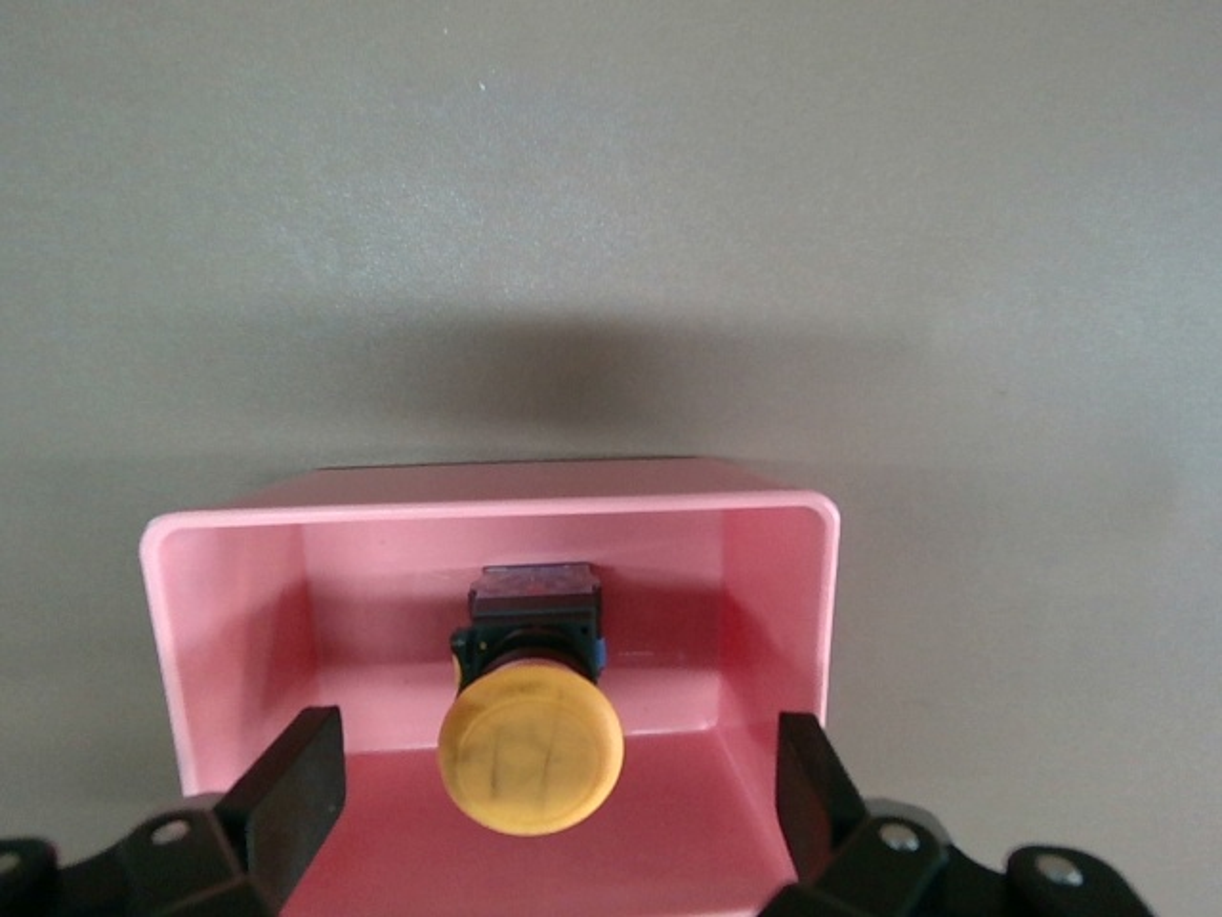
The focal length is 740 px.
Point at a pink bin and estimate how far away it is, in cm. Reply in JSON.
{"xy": [316, 591], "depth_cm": 22.1}
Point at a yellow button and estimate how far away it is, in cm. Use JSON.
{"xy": [531, 736], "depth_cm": 14.8}
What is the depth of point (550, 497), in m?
0.157
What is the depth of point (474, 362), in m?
0.214
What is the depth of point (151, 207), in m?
0.196
